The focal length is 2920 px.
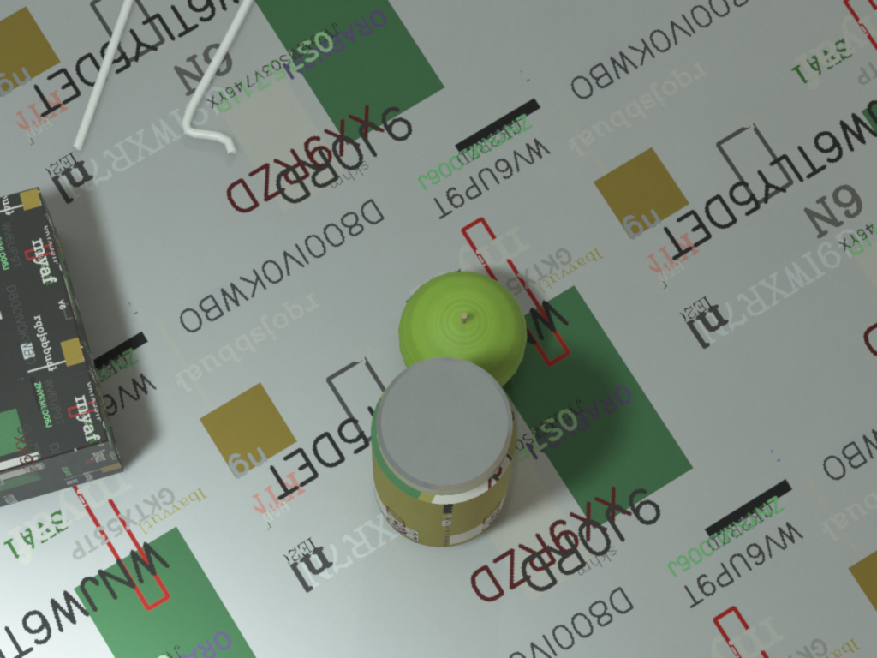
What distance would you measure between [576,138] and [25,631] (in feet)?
1.152

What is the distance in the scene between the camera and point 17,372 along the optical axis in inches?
51.24

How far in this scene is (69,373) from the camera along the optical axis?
1.302 meters

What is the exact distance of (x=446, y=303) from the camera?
4.372 ft

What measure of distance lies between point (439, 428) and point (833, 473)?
9.20 inches

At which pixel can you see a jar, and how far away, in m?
[442, 451], 1.228 m

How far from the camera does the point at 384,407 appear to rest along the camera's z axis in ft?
4.041

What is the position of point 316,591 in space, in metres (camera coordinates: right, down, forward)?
(-0.057, 0.122, 1.355)

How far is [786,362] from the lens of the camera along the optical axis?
4.537ft

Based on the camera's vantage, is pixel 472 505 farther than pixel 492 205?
No

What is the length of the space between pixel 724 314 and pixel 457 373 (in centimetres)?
20.1

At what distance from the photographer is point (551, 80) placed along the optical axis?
1.414 m

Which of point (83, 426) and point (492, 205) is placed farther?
point (492, 205)

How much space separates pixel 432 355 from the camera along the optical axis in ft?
4.369

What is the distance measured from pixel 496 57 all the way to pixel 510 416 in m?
0.249

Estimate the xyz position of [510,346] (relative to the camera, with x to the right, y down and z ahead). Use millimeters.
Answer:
(33, 8, 1336)

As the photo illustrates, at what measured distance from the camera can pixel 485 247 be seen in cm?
139.4

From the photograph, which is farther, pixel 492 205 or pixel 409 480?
pixel 492 205
